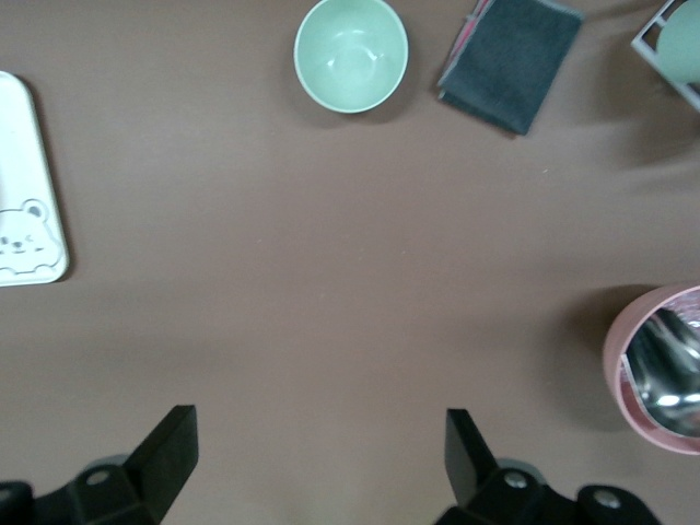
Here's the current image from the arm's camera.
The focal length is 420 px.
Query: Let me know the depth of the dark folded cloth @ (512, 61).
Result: 18.5 inches
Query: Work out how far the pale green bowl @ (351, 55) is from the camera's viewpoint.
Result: 19.0 inches
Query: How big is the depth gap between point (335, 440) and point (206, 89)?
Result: 3.2 inches
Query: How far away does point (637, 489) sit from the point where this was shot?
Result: 22.7 inches
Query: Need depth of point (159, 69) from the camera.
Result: 20.1 inches
